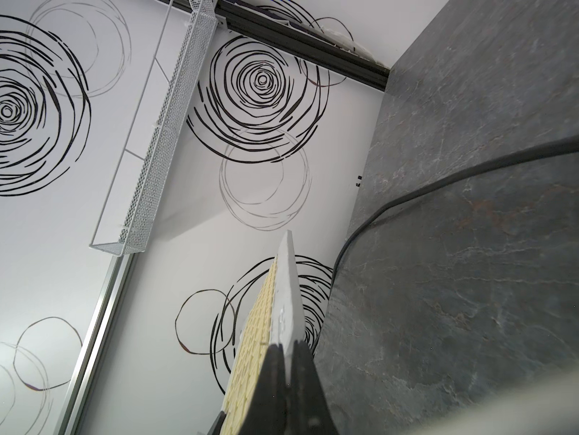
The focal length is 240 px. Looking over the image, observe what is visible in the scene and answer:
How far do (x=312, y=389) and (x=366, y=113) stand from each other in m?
0.56

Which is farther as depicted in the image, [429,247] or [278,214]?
[278,214]

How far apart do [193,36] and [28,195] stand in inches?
16.46

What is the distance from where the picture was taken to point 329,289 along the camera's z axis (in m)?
0.51

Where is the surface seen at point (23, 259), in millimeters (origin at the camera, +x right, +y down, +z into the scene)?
(-492, 72, 444)

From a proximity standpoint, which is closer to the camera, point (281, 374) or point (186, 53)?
point (281, 374)

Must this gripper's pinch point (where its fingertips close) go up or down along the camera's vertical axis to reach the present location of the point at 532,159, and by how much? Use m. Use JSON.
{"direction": "up", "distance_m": 0.086}

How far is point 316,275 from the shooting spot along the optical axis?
51.3 centimetres

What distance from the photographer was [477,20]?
0.26 m

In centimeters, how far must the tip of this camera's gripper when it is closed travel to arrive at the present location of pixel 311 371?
2.1

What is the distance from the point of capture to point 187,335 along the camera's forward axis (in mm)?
478

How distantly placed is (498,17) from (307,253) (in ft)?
1.34

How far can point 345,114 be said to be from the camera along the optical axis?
1.752ft

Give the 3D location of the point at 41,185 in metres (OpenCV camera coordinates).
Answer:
(-0.470, -0.057, 0.454)

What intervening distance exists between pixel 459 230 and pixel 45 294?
654 mm

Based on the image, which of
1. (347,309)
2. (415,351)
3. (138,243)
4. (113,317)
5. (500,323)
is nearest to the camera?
(500,323)

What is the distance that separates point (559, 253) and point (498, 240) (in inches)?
1.37

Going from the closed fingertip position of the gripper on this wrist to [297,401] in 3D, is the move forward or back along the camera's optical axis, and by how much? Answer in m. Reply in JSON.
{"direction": "back", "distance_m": 0.029}

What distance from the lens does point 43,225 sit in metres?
0.45

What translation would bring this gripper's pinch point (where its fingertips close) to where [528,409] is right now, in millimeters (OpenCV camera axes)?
(122, 41, 30)

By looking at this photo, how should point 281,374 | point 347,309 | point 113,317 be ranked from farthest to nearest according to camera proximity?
point 113,317
point 347,309
point 281,374

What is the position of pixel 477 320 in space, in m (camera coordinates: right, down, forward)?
(0.128, 0.065, 0.166)

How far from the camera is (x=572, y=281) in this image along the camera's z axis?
0.411ft

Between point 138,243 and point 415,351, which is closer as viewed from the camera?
point 415,351

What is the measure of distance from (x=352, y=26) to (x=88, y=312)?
720mm

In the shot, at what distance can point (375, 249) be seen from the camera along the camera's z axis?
33.0cm

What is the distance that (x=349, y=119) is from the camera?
53.4cm
